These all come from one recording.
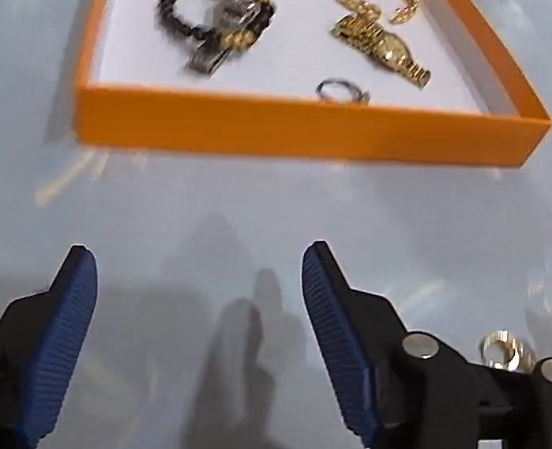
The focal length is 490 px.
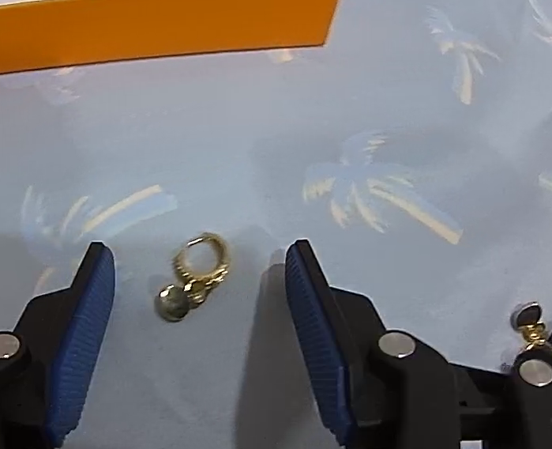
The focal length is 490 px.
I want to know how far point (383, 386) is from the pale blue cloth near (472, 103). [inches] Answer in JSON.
{"answer_in": 5.6}
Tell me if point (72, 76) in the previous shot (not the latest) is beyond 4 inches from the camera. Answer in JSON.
{"answer": true}
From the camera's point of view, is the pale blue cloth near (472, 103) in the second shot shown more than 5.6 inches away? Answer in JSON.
{"answer": true}
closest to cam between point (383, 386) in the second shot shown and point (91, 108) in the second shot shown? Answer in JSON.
{"answer": "point (383, 386) in the second shot shown"}
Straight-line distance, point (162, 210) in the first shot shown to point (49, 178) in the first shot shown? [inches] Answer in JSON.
{"answer_in": 1.7}
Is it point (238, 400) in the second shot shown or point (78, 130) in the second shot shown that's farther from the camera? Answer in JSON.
{"answer": "point (78, 130) in the second shot shown"}
